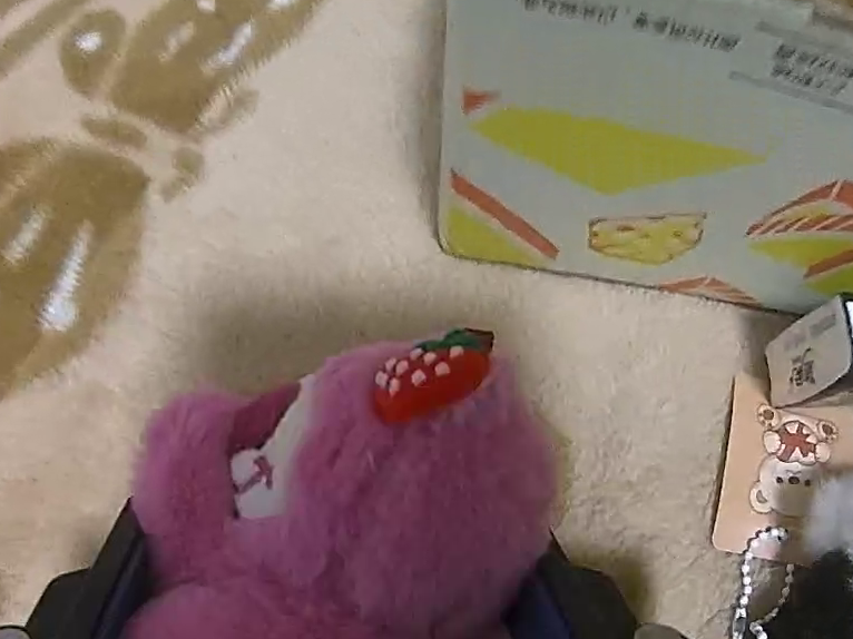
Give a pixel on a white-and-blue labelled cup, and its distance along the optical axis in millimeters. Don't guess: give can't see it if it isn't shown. can't see it
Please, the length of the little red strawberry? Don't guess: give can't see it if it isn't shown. 19 mm.
